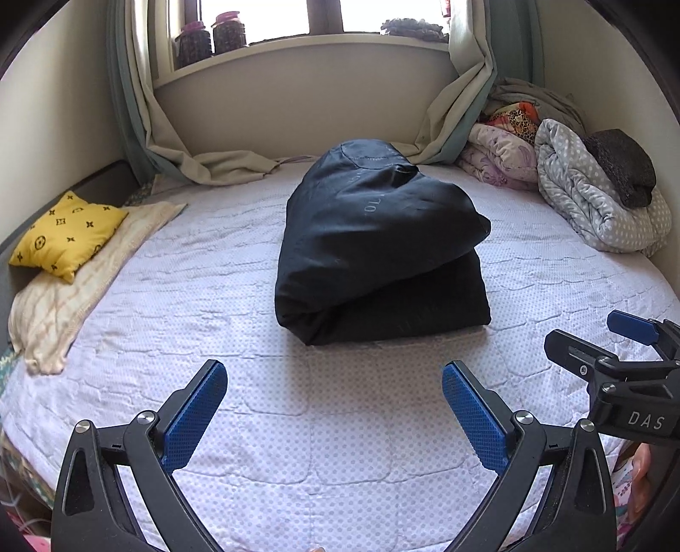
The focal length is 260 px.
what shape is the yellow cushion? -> it's roughly square with pointy corners.
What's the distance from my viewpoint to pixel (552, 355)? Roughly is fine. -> Around 11 centimetres.
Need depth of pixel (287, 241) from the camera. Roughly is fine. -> Approximately 30 centimetres.
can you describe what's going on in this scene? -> a folded black piece of clothing or fabric sits in the middle of a bed with a pale quilted cover. there's a yellow patterned cushion on the left, a pile of bedding on the right, and a window with jars on the sill at the back. black gripper arms with blue pads show at the bottom and right.
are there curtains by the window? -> yes, on both sides
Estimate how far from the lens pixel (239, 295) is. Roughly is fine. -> 38 centimetres, roughly.
